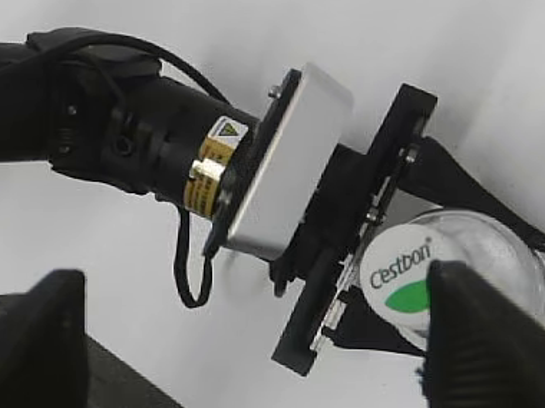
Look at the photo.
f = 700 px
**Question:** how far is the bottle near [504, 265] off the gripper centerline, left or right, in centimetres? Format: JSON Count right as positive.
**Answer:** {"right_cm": 9.4}

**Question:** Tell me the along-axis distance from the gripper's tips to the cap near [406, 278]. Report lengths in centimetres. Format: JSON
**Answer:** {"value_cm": 8.2}

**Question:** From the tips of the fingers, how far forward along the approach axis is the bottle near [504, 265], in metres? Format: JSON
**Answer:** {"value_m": 0.122}

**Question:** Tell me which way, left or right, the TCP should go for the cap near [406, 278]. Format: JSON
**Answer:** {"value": "right"}

